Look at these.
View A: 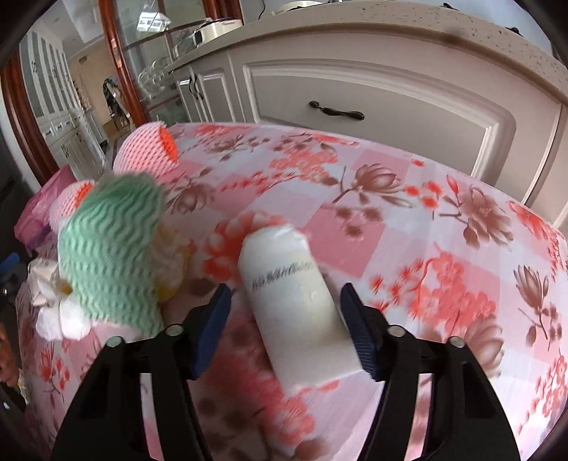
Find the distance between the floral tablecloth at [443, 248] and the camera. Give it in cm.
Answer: 13.7
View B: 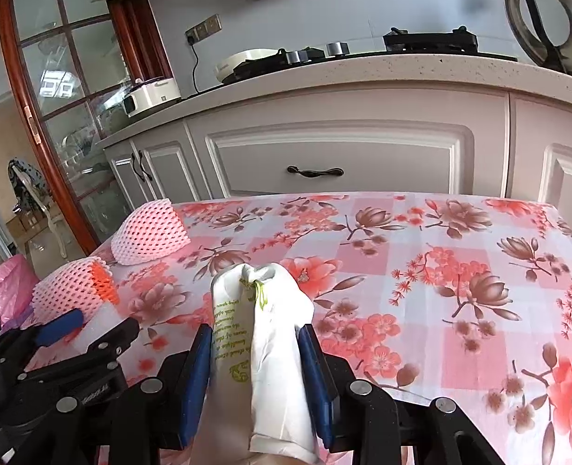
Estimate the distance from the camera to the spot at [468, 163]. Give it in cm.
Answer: 37.5
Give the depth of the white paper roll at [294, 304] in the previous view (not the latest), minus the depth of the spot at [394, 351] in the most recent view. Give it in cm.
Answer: -8.4
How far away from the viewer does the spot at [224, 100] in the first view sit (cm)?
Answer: 65.0
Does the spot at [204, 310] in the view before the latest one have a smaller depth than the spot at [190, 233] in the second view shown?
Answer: Yes.
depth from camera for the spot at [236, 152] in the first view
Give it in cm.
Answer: 27.0
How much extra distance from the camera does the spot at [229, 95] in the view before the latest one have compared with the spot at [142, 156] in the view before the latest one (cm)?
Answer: 38.7
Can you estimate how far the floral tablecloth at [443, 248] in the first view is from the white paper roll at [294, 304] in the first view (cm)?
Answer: 12.3
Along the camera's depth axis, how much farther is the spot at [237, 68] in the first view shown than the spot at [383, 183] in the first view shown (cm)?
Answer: 28.8
